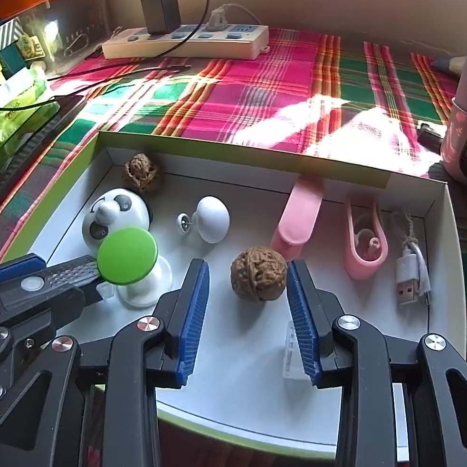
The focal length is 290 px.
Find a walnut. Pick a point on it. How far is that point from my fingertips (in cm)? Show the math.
Where the fingertips would meet: pixel (247, 274), depth ~ 12.9 cm
Walnut: pixel (259, 271), depth ~ 13.2 cm
Forward = object depth - fingertip depth = 13.2 - 12.9 = 0.3 cm
Right of the fingertips ~ 0.5 cm
Down from the fingertips ~ -0.1 cm
Total distance = sqrt(forward**2 + right**2 + down**2) = sqrt(0.3**2 + 0.5**2 + (-0.1)**2) = 0.6 cm
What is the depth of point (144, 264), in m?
0.128
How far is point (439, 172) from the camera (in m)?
0.195
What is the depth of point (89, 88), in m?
0.322
